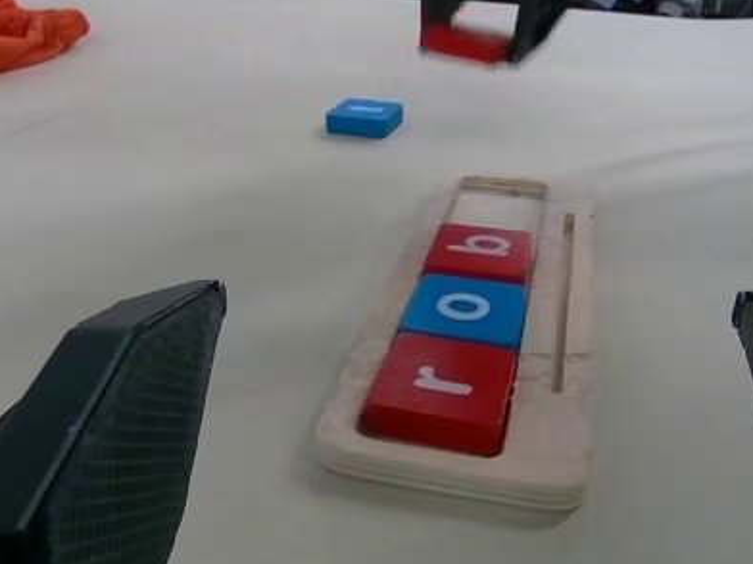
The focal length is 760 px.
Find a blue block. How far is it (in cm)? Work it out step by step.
Location: (365, 119)
Edge pixels: (327, 114), (402, 121)
Size in the image = sqrt((402 - 327)^2 + (121 - 114)^2) = 75 px
Physical size: about 3.4 cm
Distance = focal length * physical size / size in the image = 760 * 3.4 / 75 = 34.5 cm
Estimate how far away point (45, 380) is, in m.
0.068
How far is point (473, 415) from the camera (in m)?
0.164
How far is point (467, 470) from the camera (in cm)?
15.6
